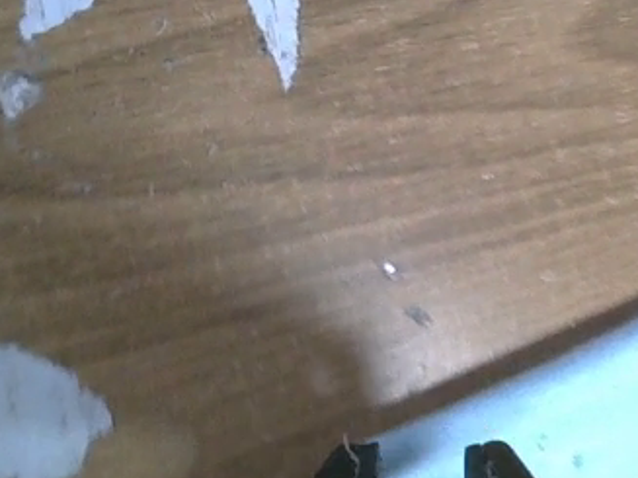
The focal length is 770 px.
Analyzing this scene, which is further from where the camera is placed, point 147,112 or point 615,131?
point 615,131

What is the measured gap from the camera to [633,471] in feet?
0.41

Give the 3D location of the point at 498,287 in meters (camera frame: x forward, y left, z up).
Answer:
(0.110, -0.026, -0.007)

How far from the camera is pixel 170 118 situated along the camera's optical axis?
0.09m

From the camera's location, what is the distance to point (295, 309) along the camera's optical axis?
0.10m

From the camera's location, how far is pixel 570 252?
0.11 m

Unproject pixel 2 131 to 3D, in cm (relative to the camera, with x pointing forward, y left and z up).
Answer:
(8.5, 3.3, 1.1)

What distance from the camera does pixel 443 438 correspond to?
0.11 meters

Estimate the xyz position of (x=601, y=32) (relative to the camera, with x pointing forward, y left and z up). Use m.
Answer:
(0.110, -0.043, 0.031)

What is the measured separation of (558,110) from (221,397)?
0.06 m

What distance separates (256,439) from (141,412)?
0.01m

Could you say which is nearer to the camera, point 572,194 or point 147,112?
point 147,112

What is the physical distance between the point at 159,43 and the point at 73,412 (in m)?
0.04

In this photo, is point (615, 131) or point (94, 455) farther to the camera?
point (615, 131)

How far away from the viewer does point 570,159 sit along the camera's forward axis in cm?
11.2

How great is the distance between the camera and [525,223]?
0.362 ft

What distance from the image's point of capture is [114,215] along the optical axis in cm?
9.0

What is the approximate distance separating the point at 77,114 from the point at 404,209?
0.04m

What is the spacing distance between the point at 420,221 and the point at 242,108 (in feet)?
0.09

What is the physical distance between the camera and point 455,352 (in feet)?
0.36
